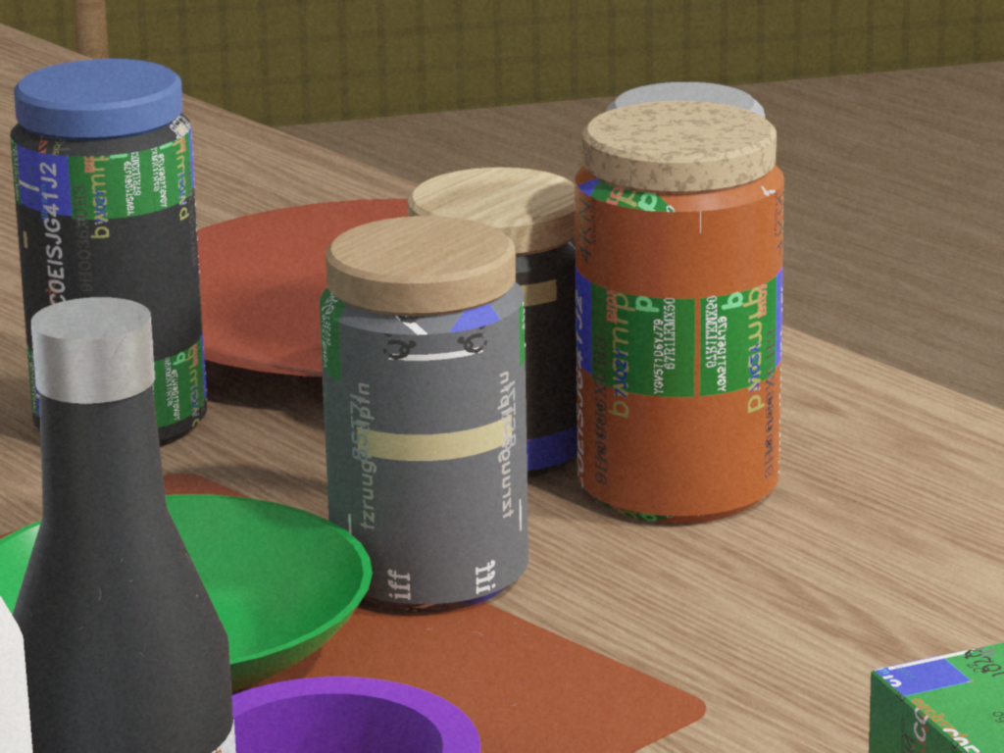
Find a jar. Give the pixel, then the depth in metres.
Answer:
(113, 213), 1.267 metres

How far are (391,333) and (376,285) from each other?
0.018m

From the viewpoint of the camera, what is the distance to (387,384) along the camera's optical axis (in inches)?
44.54

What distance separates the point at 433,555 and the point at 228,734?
0.315m

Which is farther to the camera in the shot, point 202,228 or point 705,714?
point 202,228

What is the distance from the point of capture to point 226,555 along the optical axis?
1.185m

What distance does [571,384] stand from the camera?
4.172ft

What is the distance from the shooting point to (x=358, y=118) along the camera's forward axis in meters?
4.397

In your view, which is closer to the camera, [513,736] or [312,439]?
[513,736]

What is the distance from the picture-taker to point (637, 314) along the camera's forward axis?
120.4 cm

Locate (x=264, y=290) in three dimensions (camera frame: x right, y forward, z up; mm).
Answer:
(-110, 1475, 40)

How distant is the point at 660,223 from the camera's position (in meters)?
1.187

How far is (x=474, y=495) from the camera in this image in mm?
1150

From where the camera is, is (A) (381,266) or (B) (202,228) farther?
(B) (202,228)

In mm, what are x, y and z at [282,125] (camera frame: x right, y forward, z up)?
(-300, 4375, 344)

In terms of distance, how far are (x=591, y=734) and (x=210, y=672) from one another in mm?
277

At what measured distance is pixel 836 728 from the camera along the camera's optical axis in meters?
1.082

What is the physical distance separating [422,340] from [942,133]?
324.0cm
